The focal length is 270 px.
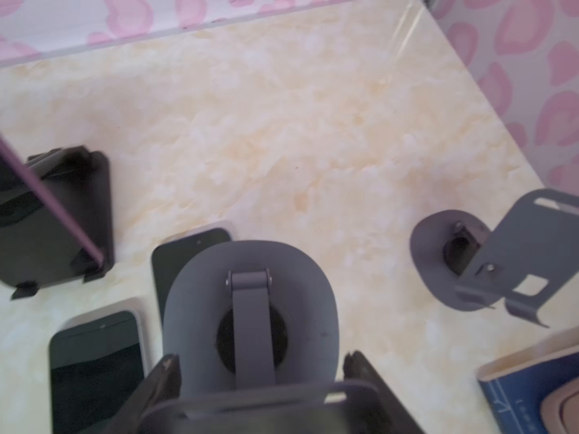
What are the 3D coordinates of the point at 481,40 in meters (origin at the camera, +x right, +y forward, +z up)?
(0.246, 0.382, 0.215)

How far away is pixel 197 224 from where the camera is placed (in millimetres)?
244

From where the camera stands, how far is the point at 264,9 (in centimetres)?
36.9

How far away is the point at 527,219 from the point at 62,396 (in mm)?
331

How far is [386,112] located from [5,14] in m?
0.440

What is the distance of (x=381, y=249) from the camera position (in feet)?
0.847

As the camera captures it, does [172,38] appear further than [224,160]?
Yes

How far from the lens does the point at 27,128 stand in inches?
10.08

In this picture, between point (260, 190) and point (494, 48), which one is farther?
point (494, 48)

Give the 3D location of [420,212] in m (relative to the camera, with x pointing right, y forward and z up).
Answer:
(0.122, 0.275, 0.004)

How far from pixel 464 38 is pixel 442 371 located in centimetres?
40.3

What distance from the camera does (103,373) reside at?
0.189 m

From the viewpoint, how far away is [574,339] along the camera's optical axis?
0.827 ft

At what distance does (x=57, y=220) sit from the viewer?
160 millimetres

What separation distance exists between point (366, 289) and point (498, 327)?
11.0 cm

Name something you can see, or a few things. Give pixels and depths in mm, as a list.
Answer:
- empty grey phone stand [251, 298]: 113 mm
- blue book [521, 391]: 223 mm

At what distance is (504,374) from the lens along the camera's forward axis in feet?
0.746

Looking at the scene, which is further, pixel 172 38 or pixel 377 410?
pixel 172 38
